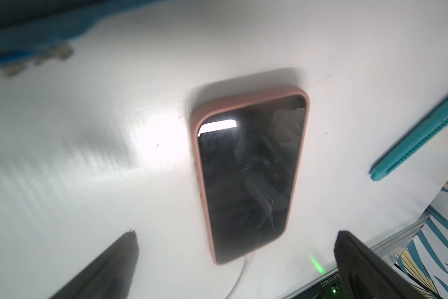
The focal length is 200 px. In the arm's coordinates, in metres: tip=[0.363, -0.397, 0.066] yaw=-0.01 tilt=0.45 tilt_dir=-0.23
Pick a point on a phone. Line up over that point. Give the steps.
Phone: pixel (247, 176)
Going straight down, the gripper lands at: (209, 180)
Gap right in the picture ≈ 0.025 m
Gap up in the picture ≈ -0.007 m
Picture right, in the arm's axes = (cos(yaw), sin(yaw)) = (cos(-0.01), sin(-0.01)) = (1.000, -0.010)
Picture up, in the arm's axes = (-sin(yaw), cos(yaw)) = (0.010, 1.000)
Move = gap right * picture right + gap up * picture up = 0.025 * (1.000, -0.010) + (-0.007) * (0.010, 1.000) = (0.025, -0.007) m
Goal = tip + move = (0.363, -0.397) + (0.025, -0.007) = (0.388, -0.404) m
Length of the move = sqrt(0.025^2 + (-0.007)^2) = 0.026 m
Lined up before the move (within 0.02 m)? 0.026 >= 0.02, so no
